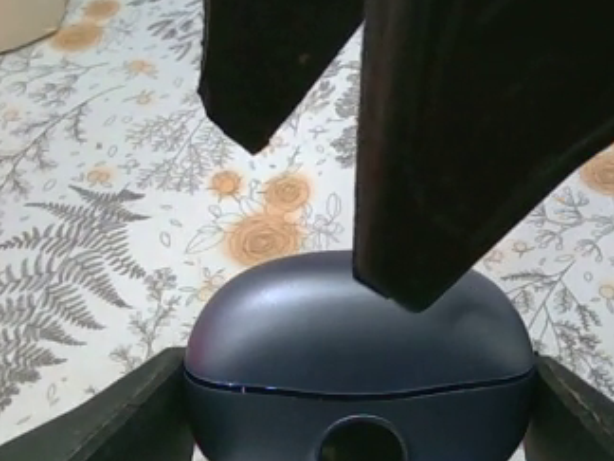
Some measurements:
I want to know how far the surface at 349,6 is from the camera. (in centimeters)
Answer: 15.1
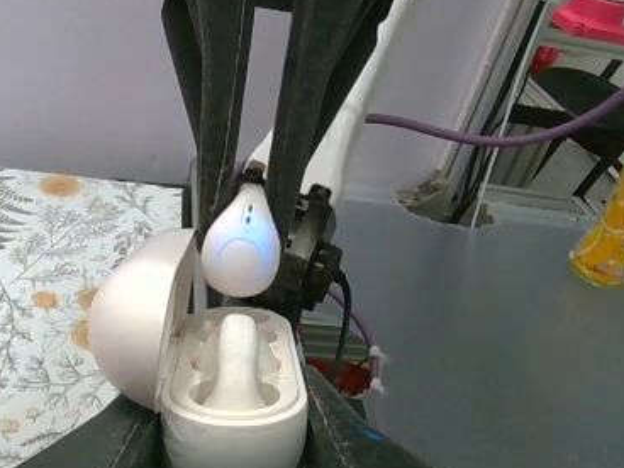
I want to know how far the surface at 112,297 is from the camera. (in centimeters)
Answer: 10.0
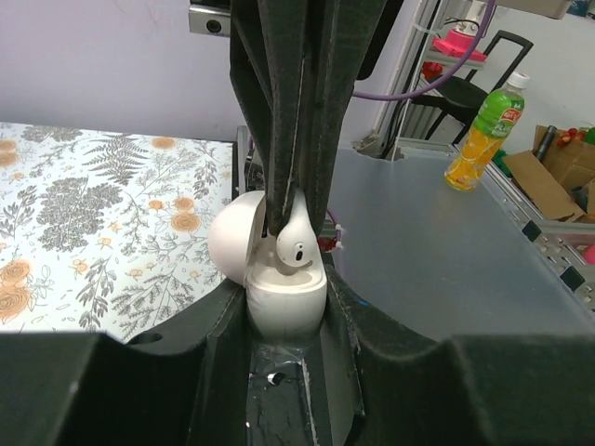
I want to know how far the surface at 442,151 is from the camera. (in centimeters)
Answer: 82.0
